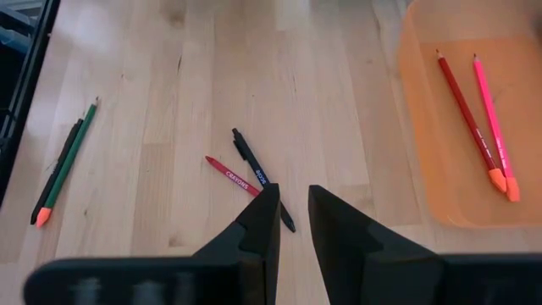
- Determine if the end effector, advanced 100 millimeters along its pointing direction, would still be short of the pink pencil near (489, 102). Yes or no?
- Yes
- Could you tell me how far to the left or right the pink pencil near (489, 102) is from the fingers?
- 249 millimeters right
